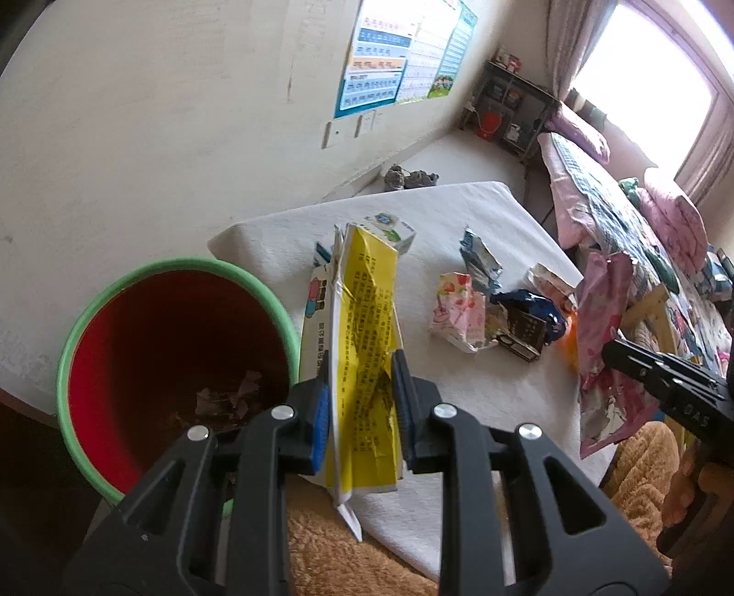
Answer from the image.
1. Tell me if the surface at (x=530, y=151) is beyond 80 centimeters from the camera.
Yep
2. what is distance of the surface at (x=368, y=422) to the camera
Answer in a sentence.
From the lens, the surface at (x=368, y=422) is about 10.5 centimeters away.
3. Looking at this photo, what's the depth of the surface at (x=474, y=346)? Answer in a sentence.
The distance between the lens and the surface at (x=474, y=346) is 26.9 centimeters.
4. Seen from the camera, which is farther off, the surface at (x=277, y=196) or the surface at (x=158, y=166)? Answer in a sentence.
Comparing the surface at (x=158, y=166) and the surface at (x=277, y=196), the more distant object is the surface at (x=277, y=196).
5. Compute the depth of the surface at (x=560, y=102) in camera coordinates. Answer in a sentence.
The camera is separated from the surface at (x=560, y=102) by 156.7 centimeters.
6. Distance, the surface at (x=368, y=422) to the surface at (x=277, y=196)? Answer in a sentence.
The straight-line distance between the surface at (x=368, y=422) and the surface at (x=277, y=196) is 72.7 centimeters.
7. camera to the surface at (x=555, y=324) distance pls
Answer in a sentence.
The depth at the surface at (x=555, y=324) is 30.8 centimeters.
